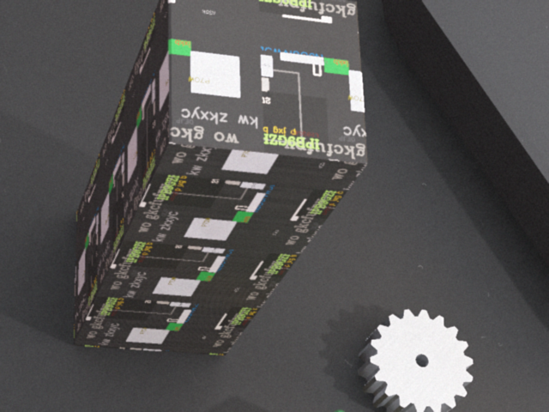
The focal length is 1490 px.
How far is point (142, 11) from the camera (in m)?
0.76
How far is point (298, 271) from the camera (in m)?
0.72
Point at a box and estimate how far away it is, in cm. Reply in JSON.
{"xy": [217, 170], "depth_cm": 52.0}
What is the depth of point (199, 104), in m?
0.51
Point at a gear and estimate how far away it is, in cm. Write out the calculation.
Position in the image: (415, 365)
Endpoints: (363, 360), (472, 360)
Apparent size = 472 - 363 = 109 px
Real size: about 5.2 cm
Distance = focal length * real size / apparent size = 1490 * 5.2 / 109 = 71.1 cm
